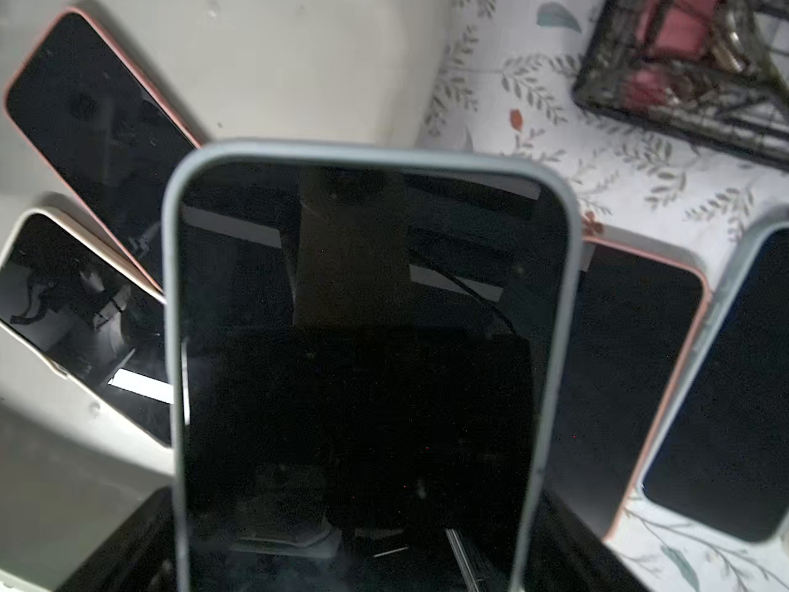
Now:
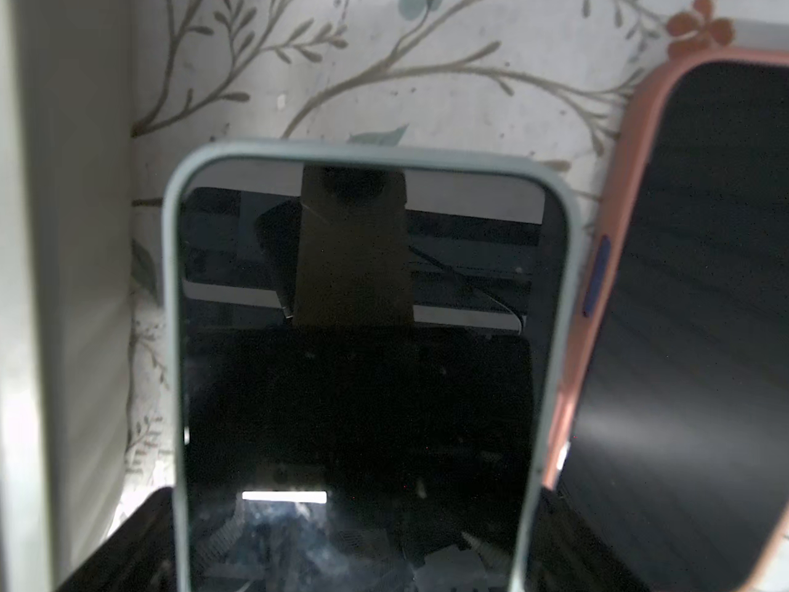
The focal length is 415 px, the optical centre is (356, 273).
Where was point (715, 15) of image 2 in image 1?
[595, 220]
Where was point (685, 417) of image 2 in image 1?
[574, 418]
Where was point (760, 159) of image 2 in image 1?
[611, 288]
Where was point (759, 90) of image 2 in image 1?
[610, 257]
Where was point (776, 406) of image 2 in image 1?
[622, 420]
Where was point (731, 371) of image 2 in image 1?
[598, 395]
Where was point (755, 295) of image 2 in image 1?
[610, 355]
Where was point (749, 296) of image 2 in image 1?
[607, 355]
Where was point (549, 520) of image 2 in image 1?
on the gripper
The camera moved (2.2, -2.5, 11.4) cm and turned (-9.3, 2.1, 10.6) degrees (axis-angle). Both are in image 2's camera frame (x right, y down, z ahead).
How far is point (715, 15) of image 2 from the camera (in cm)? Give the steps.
In image 1: (595, 220)
Lens distortion: small, but non-square pixels can throw off triangulation
Depth by eye ≈ 9.8 cm
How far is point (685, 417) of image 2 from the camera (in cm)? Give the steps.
In image 1: (574, 418)
Lens distortion: small, but non-square pixels can throw off triangulation
Depth by eye ≈ 11.9 cm
